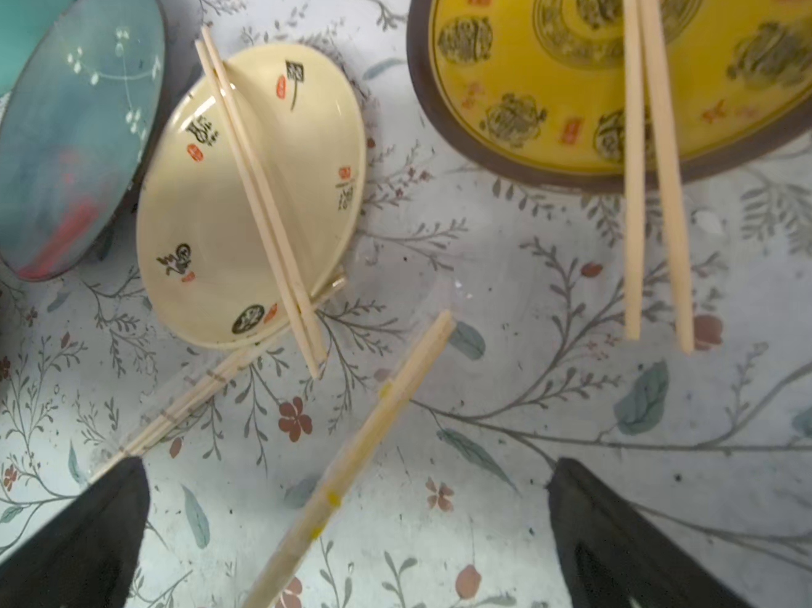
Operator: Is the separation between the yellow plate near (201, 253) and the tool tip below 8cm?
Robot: No
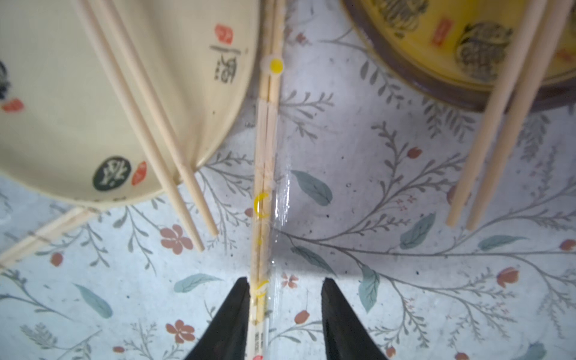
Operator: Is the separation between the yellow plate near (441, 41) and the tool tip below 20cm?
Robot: Yes
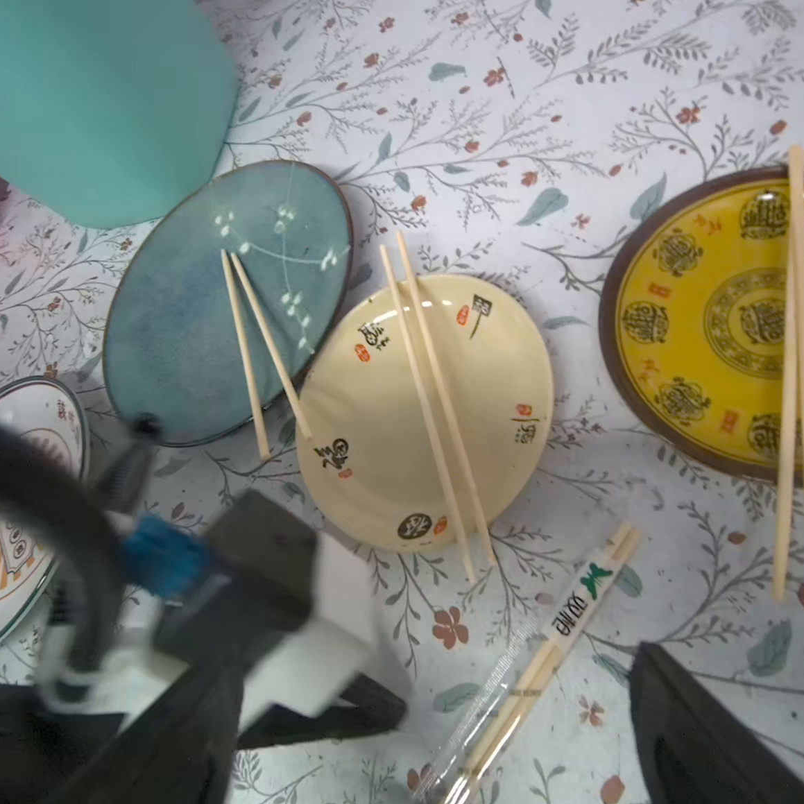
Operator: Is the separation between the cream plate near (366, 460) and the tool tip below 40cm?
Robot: Yes
